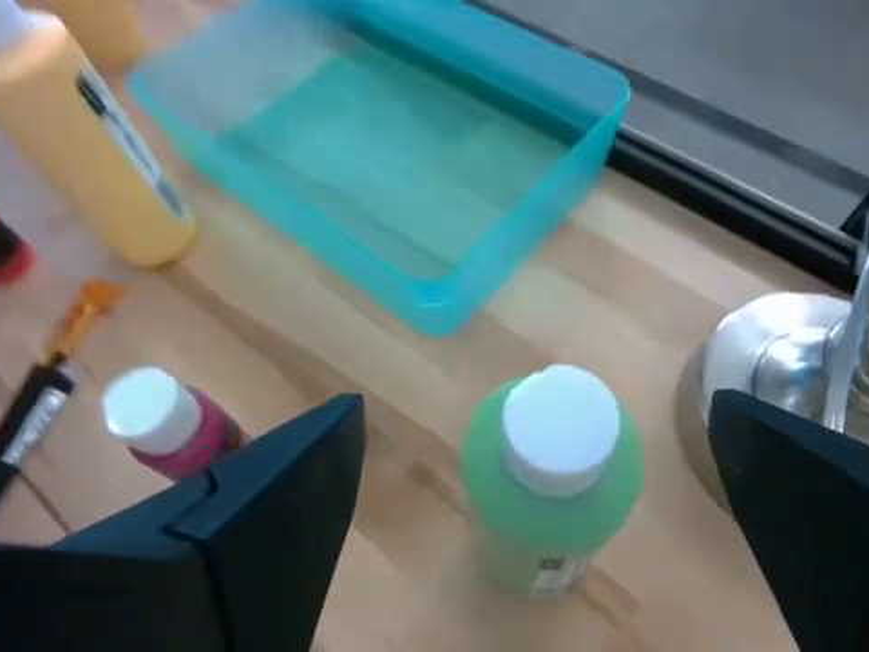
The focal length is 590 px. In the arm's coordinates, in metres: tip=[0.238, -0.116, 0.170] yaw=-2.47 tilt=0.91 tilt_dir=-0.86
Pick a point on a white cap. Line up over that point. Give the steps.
White cap: pixel (558, 431)
Going straight down, the gripper lands at: (546, 463)
Error right in the picture ≈ 0.003 m
Error up in the picture ≈ 0.007 m
Picture right, in the arm's axes = (cos(yaw), sin(yaw)) = (cos(-2.47), sin(-2.47)) = (-0.783, -0.622)
Picture up, in the arm's axes = (-sin(yaw), cos(yaw)) = (0.622, -0.783)
Move = error right × picture right + error up × picture up = 0.003 × (-0.783, -0.622) + 0.007 × (0.622, -0.783) = (0.002, -0.007) m
New position = tip + move = (0.238, -0.116) + (0.002, -0.007) = (0.240, -0.123) m
Length of the move = √(0.002² + (-0.007)²) = 0.007 m
Already lined up (within 0.02 m)? 0.007 < 0.02, so yes
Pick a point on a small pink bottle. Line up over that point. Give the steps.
Small pink bottle: pixel (165, 421)
Going straight down, the gripper lands at: (546, 463)
Error right in the picture ≈ -0.129 m
Error up in the picture ≈ 0.034 m
Picture right, in the arm's axes = (cos(yaw), sin(yaw)) = (cos(-2.47), sin(-2.47)) = (-0.783, -0.622)
Picture up, in the arm's axes = (-sin(yaw), cos(yaw)) = (0.622, -0.783)
Move = error right × picture right + error up × picture up = -0.129 × (-0.783, -0.622) + 0.034 × (0.622, -0.783) = (0.122, 0.054) m
New position = tip + move = (0.238, -0.116) + (0.122, 0.054) = (0.360, -0.062) m
Length of the move = √(0.122² + 0.054²) = 0.133 m
Already lined up (within 0.02 m)? 0.133 ≥ 0.02, so no
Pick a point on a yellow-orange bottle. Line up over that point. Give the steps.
Yellow-orange bottle: pixel (76, 125)
Going straight down, the gripper lands at: (546, 463)
Error right in the picture ≈ -0.208 m
Error up in the picture ≈ 0.176 m
Picture right, in the arm's axes = (cos(yaw), sin(yaw)) = (cos(-2.47), sin(-2.47)) = (-0.783, -0.622)
Picture up, in the arm's axes = (-sin(yaw), cos(yaw)) = (0.622, -0.783)
Move = error right × picture right + error up × picture up = -0.208 × (-0.783, -0.622) + 0.176 × (0.622, -0.783) = (0.272, -0.008) m
New position = tip + move = (0.238, -0.116) + (0.272, -0.008) = (0.510, -0.124) m
Length of the move = √(0.272² + (-0.008)²) = 0.272 m
Already lined up (within 0.02 m)? 0.272 ≥ 0.02, so no
